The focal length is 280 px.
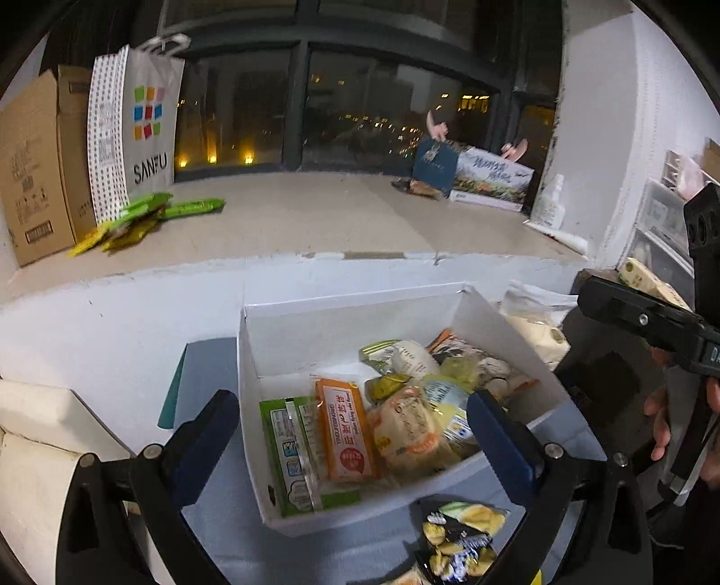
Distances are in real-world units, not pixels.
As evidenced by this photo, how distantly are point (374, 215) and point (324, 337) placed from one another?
0.268 m

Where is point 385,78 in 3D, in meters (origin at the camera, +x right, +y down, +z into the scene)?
(0.091, -0.698, 0.606)

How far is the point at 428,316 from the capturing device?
1.151 ft

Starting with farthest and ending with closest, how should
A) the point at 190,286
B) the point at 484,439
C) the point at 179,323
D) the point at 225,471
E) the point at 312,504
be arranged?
the point at 179,323, the point at 190,286, the point at 225,471, the point at 312,504, the point at 484,439

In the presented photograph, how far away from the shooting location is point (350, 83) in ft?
1.983

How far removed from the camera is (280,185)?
0.589 metres

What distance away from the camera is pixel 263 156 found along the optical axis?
0.697 m

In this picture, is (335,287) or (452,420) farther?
(335,287)

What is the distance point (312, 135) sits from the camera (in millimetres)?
691

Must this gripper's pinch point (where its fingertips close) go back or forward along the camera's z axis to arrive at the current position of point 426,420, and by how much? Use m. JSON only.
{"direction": "forward", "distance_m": 0.102}

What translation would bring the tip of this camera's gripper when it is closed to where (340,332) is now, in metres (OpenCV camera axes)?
(-0.016, -0.010, 0.186)

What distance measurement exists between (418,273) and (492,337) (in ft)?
0.474

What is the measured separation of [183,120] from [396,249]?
742mm

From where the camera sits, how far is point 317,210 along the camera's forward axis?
466 mm

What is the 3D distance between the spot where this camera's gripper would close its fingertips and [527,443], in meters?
0.083

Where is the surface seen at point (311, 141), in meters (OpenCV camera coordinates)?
(-0.130, -0.502, 0.705)

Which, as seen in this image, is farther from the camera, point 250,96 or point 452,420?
point 250,96

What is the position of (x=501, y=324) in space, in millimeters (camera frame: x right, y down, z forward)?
(173, 15, 294)

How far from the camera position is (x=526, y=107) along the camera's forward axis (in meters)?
0.632

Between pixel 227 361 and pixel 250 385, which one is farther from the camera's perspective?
pixel 227 361

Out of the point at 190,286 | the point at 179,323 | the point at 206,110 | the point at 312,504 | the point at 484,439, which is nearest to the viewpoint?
the point at 484,439

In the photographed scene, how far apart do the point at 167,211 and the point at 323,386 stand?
404mm

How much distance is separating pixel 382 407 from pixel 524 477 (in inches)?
8.32

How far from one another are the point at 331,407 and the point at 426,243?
0.275m

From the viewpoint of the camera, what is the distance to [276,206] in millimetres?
467

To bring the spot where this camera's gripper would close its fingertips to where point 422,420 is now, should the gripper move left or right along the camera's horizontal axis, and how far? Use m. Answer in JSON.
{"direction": "right", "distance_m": 0.062}

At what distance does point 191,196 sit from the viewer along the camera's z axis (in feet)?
1.692
